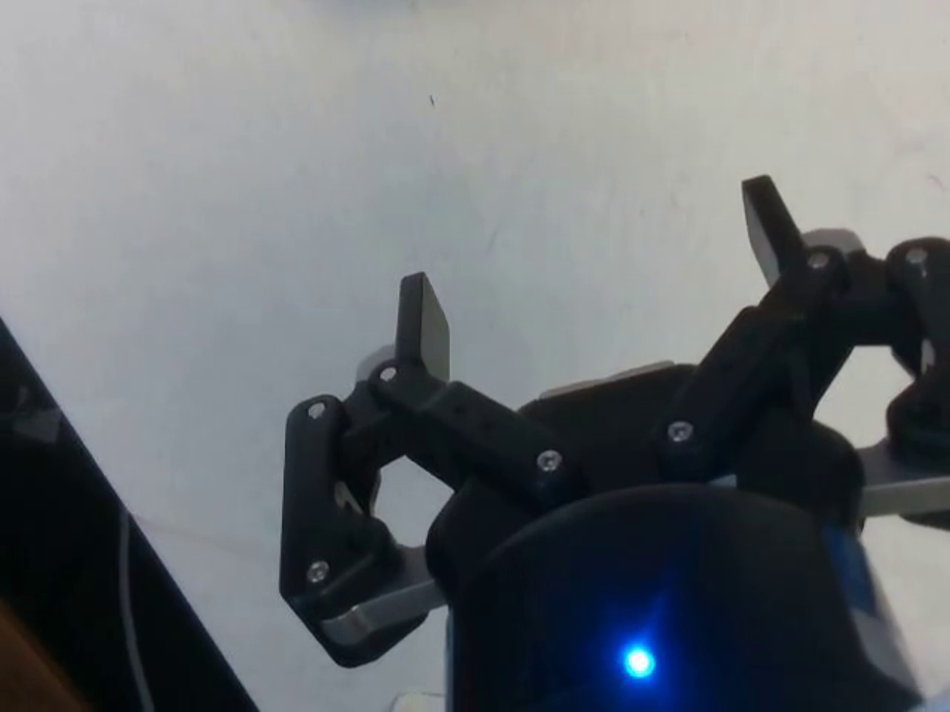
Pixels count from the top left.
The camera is 44.1 centimetres above the table.
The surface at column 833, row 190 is 0.0 centimetres above the table.
